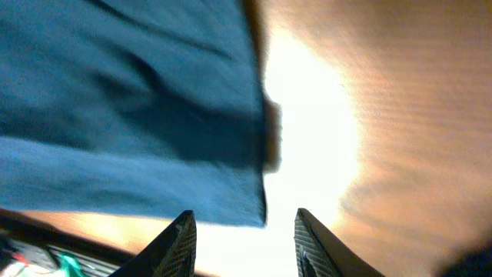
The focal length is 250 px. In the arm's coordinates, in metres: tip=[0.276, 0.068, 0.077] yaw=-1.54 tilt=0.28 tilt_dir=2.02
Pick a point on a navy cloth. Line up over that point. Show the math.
Navy cloth: pixel (132, 120)
Going straight down, the gripper lands at: (279, 121)
Error right in the image: about -0.117 m
Error up in the image: about -0.013 m
Image right, in the arm's axes = (cos(yaw), sin(yaw)) = (cos(-1.54), sin(-1.54)) = (0.031, -1.000)
Image up, in the arm's axes = (-sin(yaw), cos(yaw)) = (1.000, 0.031)
Move = error right * image right + error up * image up = -0.117 * (0.031, -1.000) + (-0.013) * (1.000, 0.031) = (-0.017, 0.117) m
Goal = tip + move = (0.276, 0.068) + (-0.017, 0.117) = (0.259, 0.185) m
Length of the move = sqrt((-0.017)^2 + 0.117^2) = 0.118 m
Already lined up (within 0.02 m)? 0.118 >= 0.02, so no
